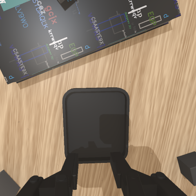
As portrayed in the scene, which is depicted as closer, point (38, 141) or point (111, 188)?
point (38, 141)

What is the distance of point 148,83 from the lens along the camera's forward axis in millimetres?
207

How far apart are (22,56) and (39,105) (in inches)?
2.71

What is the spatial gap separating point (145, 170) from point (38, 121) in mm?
180

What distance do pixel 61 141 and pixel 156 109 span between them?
14.7 cm

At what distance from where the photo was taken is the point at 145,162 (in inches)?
8.86

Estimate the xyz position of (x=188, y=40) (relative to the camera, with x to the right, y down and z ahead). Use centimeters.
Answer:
(12.3, -7.8, 20.3)

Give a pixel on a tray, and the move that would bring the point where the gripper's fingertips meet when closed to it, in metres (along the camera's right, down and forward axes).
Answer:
(96, 123), offset (0.000, -0.010, 0.095)

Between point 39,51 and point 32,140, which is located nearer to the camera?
point 39,51

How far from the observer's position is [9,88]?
187 millimetres

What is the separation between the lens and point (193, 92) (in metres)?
0.216

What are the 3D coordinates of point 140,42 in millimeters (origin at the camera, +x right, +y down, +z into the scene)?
(57, -75, 197)

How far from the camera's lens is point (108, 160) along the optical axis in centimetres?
20.5

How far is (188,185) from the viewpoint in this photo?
0.239 m

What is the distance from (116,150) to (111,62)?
5.05 inches

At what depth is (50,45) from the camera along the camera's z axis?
161mm

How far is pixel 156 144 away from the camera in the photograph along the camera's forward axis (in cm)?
22.2

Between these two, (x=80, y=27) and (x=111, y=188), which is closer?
(x=80, y=27)
